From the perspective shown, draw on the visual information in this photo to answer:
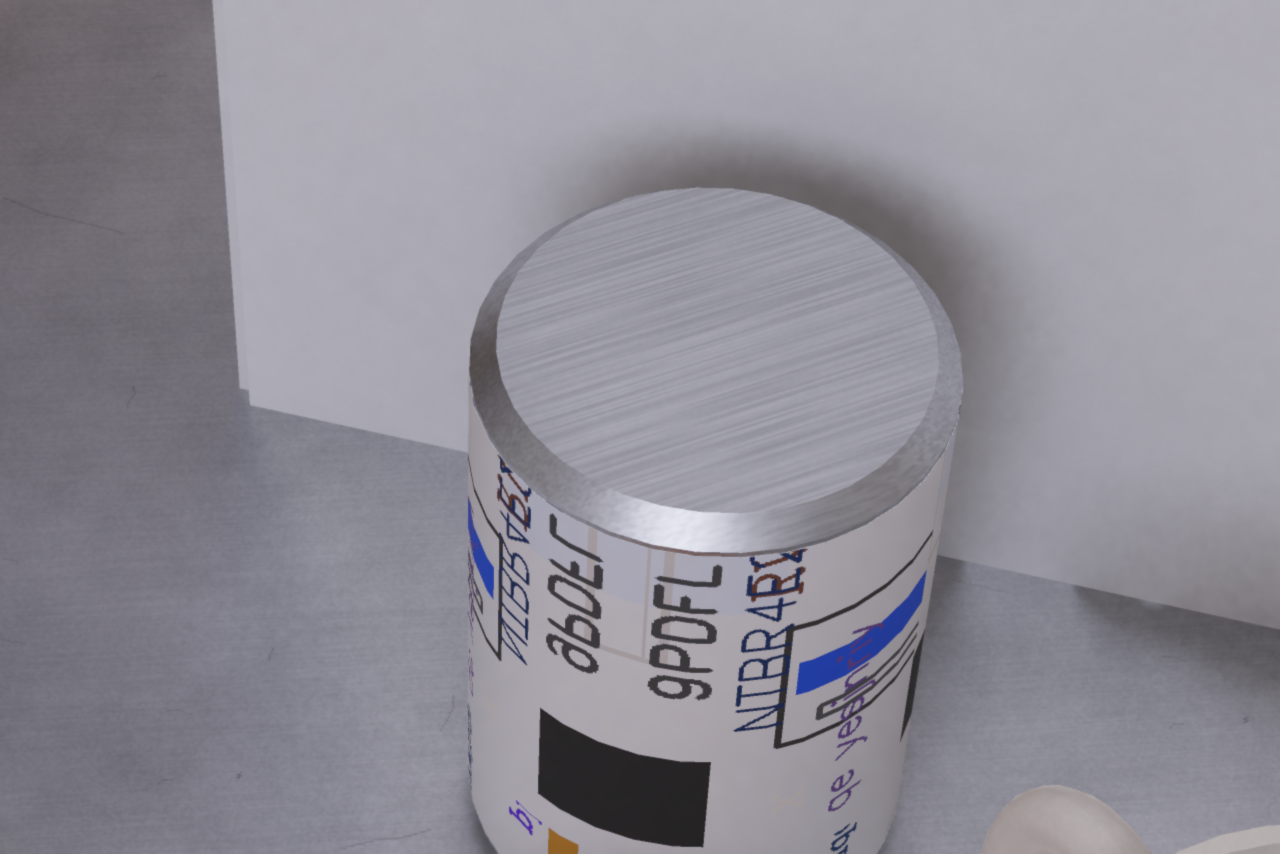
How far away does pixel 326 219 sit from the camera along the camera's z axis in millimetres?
618

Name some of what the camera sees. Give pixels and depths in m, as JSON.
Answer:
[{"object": "can", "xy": [701, 529], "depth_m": 0.503}]

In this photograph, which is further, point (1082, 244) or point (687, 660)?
point (1082, 244)

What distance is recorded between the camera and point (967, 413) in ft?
2.011

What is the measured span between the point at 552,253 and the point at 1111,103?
0.092m

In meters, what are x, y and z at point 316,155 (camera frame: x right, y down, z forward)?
(-0.056, -0.047, 0.606)

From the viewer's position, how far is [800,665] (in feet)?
1.730

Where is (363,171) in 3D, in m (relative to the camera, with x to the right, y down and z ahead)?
(-0.048, -0.044, 0.606)

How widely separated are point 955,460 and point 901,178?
0.067m

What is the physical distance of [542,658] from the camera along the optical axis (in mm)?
537

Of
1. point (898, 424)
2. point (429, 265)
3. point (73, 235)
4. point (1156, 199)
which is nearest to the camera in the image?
point (898, 424)

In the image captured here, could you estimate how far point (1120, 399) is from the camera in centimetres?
60.1

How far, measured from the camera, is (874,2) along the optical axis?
0.550 metres

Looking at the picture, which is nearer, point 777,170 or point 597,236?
point 597,236

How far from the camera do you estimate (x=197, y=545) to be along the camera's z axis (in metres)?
0.637

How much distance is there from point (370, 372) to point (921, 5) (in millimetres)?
145

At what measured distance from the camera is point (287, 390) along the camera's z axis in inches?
25.76

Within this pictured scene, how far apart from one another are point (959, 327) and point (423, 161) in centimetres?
9.5
